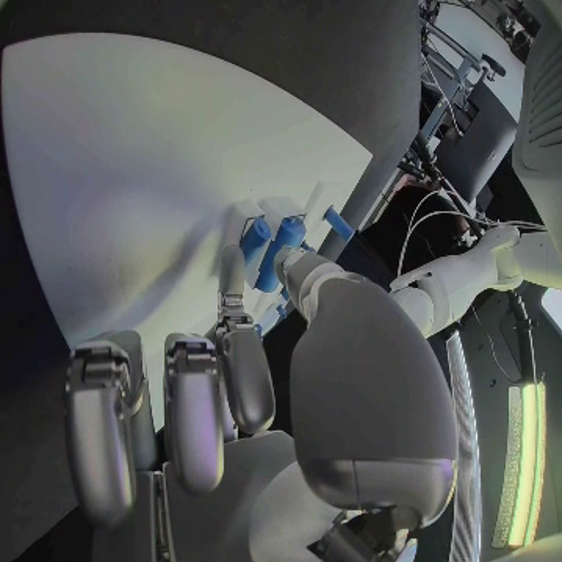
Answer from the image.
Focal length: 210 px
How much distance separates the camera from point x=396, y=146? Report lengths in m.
0.408 metres

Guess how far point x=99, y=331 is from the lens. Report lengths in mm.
88 millimetres

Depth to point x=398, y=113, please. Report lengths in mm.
286 millimetres

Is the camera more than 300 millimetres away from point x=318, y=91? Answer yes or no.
No

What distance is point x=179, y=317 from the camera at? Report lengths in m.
0.150 metres

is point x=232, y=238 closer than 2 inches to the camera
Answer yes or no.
No

